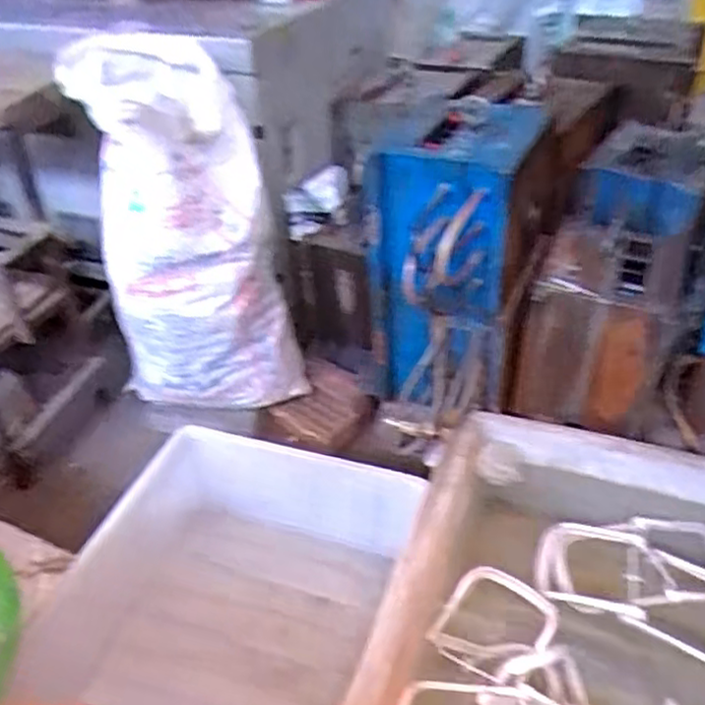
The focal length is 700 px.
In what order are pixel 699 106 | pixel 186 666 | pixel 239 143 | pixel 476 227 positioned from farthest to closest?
pixel 699 106 > pixel 239 143 > pixel 186 666 > pixel 476 227

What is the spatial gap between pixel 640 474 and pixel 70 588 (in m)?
1.109

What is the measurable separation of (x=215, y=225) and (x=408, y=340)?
46.1 cm

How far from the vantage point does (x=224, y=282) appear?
1344mm

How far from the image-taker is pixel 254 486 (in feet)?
4.910

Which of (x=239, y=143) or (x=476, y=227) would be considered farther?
(x=239, y=143)

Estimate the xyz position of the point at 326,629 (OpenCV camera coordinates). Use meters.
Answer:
(-0.051, 0.539, 1.358)

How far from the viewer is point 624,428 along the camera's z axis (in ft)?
4.841

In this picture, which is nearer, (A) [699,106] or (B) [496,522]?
(B) [496,522]

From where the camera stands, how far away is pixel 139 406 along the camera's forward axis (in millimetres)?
1776

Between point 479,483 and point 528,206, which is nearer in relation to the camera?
point 528,206

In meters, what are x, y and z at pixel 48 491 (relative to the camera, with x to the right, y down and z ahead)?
(-0.782, 0.359, 1.799)

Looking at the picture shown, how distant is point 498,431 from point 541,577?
0.278 m

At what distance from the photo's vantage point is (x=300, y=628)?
4.467 ft

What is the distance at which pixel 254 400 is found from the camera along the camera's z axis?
1618 millimetres

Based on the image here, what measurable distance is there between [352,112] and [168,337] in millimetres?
713

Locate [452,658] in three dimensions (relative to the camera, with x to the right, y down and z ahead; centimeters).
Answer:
(16.9, 51.8, 118.4)

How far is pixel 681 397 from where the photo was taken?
138.9 centimetres

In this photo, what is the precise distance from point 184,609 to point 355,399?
632 mm

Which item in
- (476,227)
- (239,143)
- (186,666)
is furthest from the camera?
(239,143)

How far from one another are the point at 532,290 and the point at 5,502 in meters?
1.384

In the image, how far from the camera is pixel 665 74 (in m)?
1.126

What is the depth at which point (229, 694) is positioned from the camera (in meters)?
1.269
